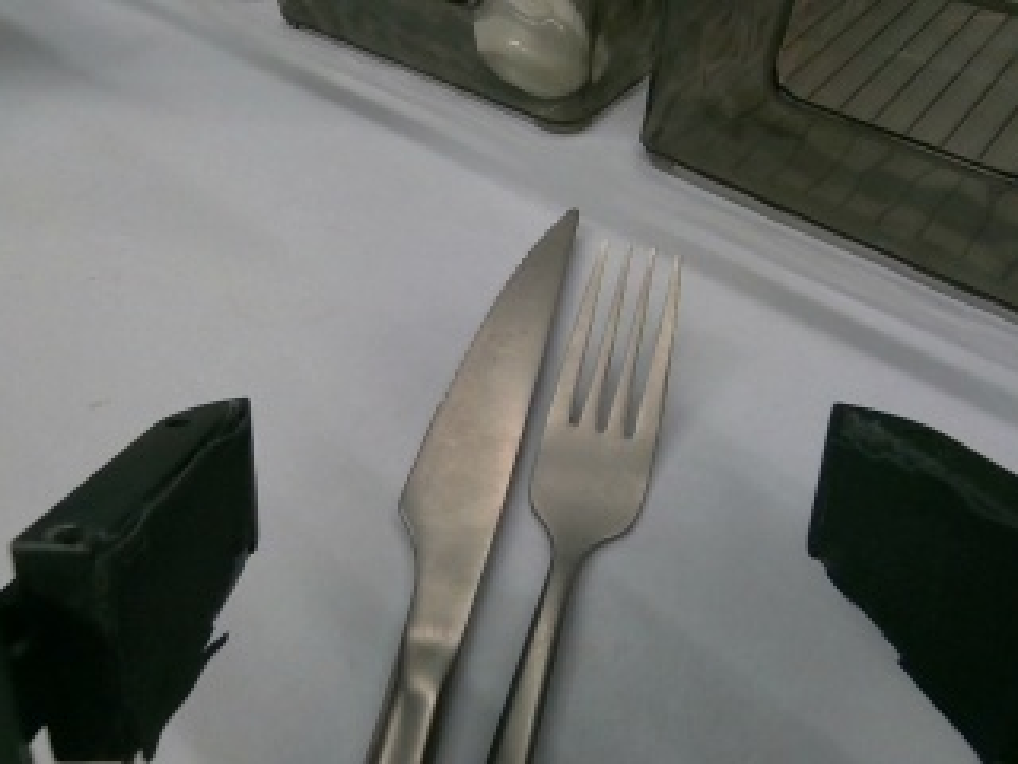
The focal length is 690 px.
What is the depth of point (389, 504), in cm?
14.4
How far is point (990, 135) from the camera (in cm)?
20.3
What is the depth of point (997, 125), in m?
0.20
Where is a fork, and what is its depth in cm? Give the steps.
Location: (596, 447)
Endpoints: (531, 498), (630, 521)
Apparent size = √((630 − 531)² + (521 − 498)²) = 102 px
Actual size ≈ 2.0 cm
Distance from the camera = focal length × actual size / apparent size = 690 × 2.0 / 102 = 13.5 cm
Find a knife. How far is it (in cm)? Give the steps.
Location: (453, 501)
Endpoints: (413, 469), (504, 496)
Apparent size = √((504 − 413)² + (496 − 469)²) = 95 px
Actual size ≈ 2.0 cm
Distance from the camera = focal length × actual size / apparent size = 690 × 2.0 / 95 = 14.5 cm
